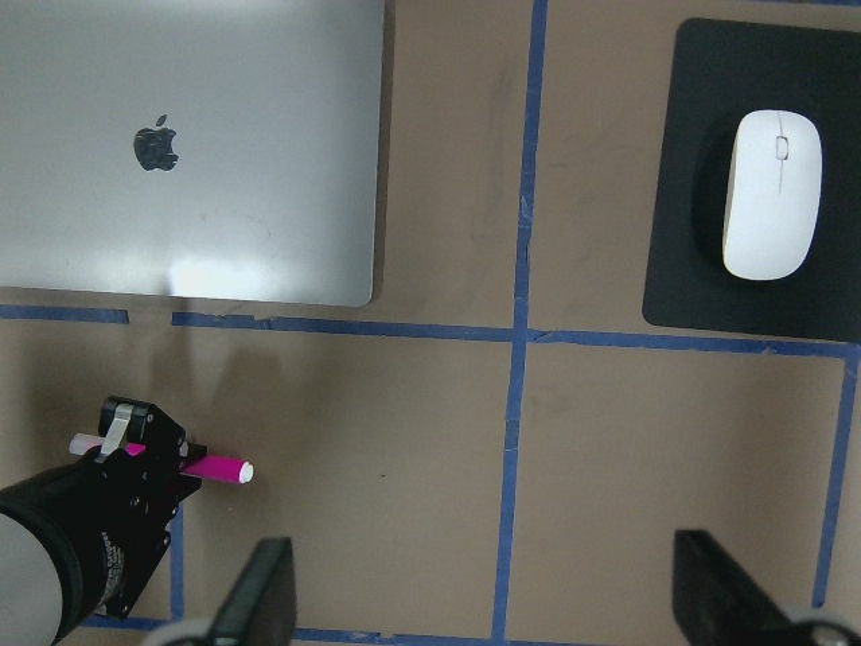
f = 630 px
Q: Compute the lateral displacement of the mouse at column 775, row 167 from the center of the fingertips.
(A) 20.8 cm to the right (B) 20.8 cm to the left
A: (A)
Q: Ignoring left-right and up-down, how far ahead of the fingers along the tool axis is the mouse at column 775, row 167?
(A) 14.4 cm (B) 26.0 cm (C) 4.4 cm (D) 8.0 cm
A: (B)
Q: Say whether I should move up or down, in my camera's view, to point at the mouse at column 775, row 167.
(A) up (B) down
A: (A)
